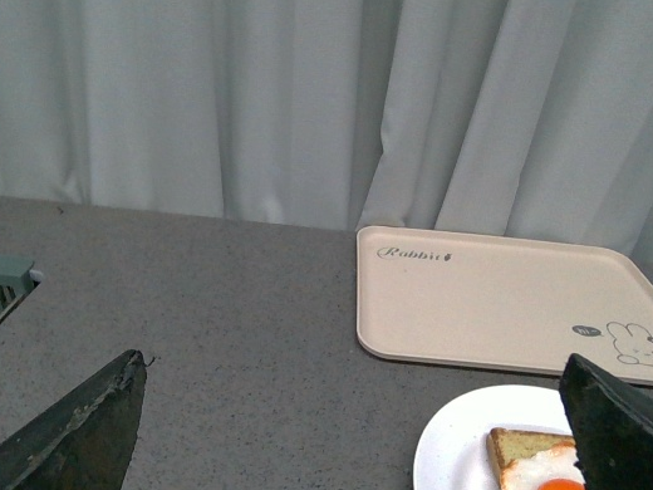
How big is the sideways gap from the hand to the plate at (453, 469), and which way (inches)? Round it. Format: JSON Use signs: + is right. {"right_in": 4}
Given the gripper's current pointing direction, how far ahead of the fingertips is the plate at (453, 469) (inches)? Round it. Format: JSON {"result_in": 7}
